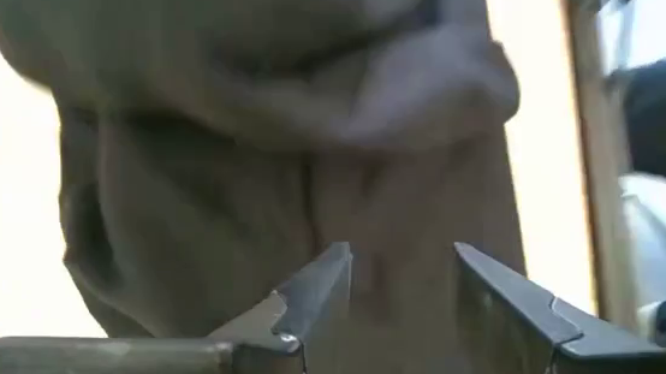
A string stretched from point column 611, row 300 to point column 558, row 269 would measure 35 mm.
A string stretched from point column 616, row 290 to point column 1, row 167 would measure 334 mm.
A string stretched from point column 557, row 214 to point column 96, row 279 would measure 244 mm.
The nearer to the camera, of point column 1, row 167 and point column 581, row 220, is point column 1, row 167.
Out of point column 96, row 279 and point column 611, row 300, the one further from the camera is point column 611, row 300.
Along the camera's viewing axis, point column 557, row 214 is 227 mm out.
Relative to the camera, point column 558, row 269 sits at a depth of 219 mm.
